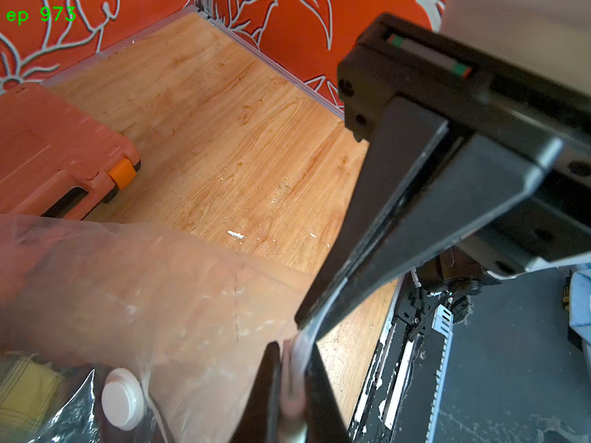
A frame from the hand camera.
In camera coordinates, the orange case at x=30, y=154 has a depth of 32.2 cm.
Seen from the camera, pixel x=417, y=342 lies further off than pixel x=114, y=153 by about 9.1 cm.
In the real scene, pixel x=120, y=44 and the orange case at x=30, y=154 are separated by 31.2 cm, point to point.
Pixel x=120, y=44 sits 49.7 cm from the camera.
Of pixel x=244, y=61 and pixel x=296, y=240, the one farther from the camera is pixel x=244, y=61.
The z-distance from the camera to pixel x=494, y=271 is 11.1 cm.
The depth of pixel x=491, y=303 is 52.2 cm.
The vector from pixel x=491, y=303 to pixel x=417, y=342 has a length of 20.6 cm.
